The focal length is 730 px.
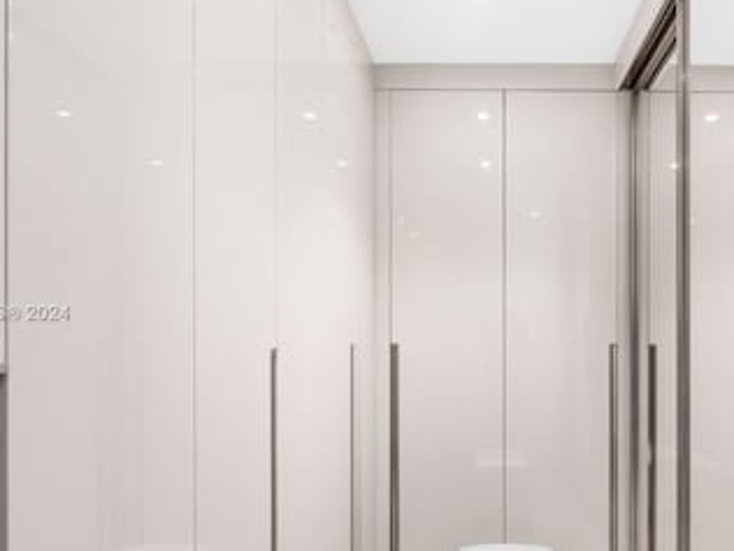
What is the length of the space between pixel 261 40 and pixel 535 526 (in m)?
2.77

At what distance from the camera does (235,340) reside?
6.09ft

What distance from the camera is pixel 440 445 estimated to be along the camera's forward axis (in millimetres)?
3809

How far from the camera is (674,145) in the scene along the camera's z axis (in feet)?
8.79

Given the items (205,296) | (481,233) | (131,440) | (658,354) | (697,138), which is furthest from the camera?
(481,233)

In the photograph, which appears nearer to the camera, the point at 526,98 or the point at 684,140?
the point at 684,140

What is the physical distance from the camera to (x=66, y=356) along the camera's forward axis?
1141mm

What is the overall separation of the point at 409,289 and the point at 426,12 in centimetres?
136

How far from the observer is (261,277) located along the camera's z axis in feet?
6.77

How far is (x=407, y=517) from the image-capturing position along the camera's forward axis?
12.6 feet

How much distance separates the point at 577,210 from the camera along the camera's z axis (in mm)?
3750

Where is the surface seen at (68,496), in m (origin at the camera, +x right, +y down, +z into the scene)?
(-0.41, 0.32, 1.13)

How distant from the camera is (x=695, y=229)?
7.73 ft

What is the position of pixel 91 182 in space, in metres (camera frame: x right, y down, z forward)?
(-0.40, -0.14, 1.22)

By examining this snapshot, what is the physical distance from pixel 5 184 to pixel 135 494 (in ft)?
1.88

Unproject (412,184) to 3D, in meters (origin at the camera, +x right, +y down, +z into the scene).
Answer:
(0.26, -0.47, 3.92)

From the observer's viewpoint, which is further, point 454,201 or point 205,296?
point 454,201

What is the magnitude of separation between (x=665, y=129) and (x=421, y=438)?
1.97 meters

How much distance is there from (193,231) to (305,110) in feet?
3.37

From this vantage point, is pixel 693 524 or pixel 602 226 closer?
pixel 693 524

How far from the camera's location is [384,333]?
391cm

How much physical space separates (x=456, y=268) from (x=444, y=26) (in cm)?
119

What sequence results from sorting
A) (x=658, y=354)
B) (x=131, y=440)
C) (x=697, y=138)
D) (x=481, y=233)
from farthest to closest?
(x=481, y=233)
(x=658, y=354)
(x=697, y=138)
(x=131, y=440)
